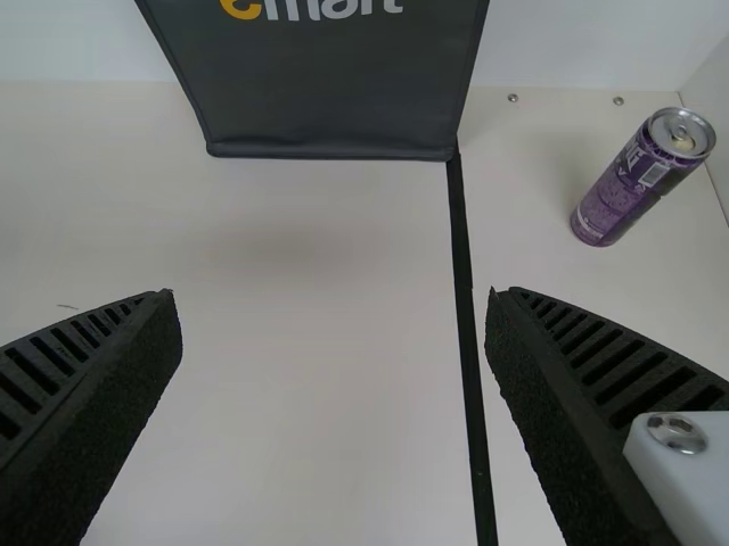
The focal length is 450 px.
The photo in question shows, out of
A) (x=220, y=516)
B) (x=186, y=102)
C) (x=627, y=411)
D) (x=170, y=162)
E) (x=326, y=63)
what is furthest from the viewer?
(x=186, y=102)

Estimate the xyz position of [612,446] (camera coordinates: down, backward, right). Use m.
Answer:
(0.026, -0.065, 0.036)

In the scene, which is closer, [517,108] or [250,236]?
[250,236]

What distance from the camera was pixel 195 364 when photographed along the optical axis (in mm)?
433

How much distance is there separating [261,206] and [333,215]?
83 millimetres

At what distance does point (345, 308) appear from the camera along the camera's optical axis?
0.46m

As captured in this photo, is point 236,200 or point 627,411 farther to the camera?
point 236,200

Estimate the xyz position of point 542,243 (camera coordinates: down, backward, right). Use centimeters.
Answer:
(-3.2, -49.6, 19.7)

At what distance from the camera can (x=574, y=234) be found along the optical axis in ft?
1.64

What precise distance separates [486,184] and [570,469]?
0.49 meters

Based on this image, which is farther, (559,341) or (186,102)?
(186,102)

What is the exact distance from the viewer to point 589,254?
49.1cm

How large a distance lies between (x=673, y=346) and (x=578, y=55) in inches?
14.46

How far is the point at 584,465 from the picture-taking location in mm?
66

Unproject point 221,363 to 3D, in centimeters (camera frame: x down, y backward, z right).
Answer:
(8.8, -43.4, -14.0)

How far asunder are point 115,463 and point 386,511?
0.35m

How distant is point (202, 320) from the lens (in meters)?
0.45

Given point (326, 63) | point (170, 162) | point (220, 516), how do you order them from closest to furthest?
point (220, 516) → point (326, 63) → point (170, 162)

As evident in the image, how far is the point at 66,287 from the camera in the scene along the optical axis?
1.527ft

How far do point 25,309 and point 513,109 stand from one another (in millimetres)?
611

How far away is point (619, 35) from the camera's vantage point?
0.53 meters

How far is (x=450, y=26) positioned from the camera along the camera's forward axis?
39.1 centimetres

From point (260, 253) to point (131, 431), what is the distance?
1.333 feet
